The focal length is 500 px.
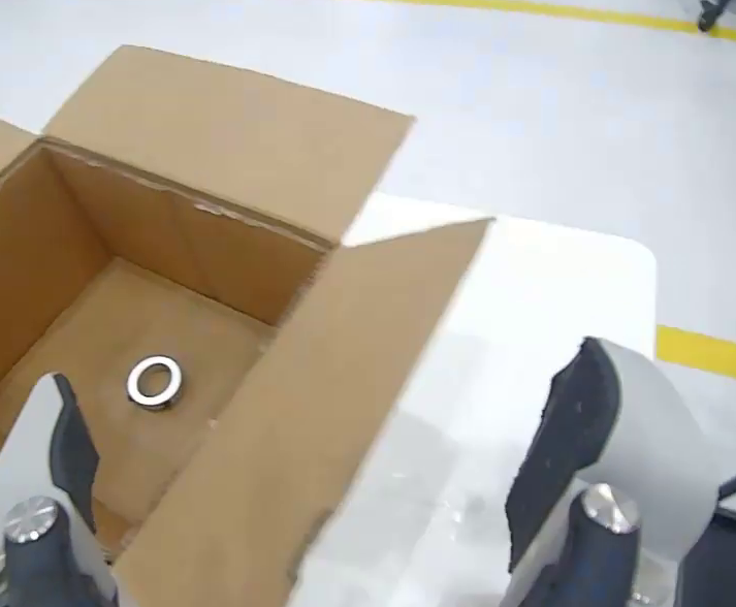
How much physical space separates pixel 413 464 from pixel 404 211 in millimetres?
288

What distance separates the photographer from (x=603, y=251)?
0.526 metres

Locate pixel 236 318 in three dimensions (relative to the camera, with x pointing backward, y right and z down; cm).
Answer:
(-48.1, -13.4, 1.6)

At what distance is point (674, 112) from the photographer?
1652 mm

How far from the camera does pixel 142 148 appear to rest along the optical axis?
1.266ft

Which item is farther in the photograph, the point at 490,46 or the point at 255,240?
the point at 490,46

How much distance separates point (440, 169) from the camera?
5.078 ft

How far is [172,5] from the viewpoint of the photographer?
7.565 feet

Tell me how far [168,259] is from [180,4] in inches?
93.93

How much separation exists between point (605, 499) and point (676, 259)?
56.40 inches

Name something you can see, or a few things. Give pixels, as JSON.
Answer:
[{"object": "ring", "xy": [154, 380]}]

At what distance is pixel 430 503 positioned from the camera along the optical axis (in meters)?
0.390

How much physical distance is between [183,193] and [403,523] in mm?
309

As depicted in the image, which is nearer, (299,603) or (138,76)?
(299,603)

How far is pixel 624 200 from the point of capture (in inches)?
56.24

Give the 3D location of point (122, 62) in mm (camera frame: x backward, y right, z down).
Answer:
(-439, -223, -216)

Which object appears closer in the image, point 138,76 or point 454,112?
point 138,76

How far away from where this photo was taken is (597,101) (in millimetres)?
1702
